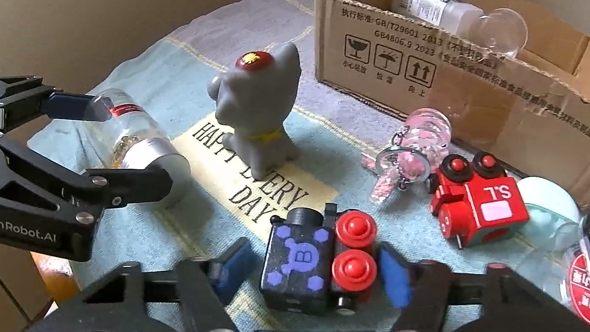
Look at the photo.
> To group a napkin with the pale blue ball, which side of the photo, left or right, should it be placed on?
Right.
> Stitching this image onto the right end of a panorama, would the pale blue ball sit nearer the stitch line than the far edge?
No.
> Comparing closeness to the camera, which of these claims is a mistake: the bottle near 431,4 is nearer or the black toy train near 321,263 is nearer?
The bottle is nearer.
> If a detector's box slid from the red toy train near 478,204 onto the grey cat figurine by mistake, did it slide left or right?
Left.
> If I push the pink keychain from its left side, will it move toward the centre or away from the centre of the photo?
Away from the centre.
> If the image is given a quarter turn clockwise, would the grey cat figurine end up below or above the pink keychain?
Above.
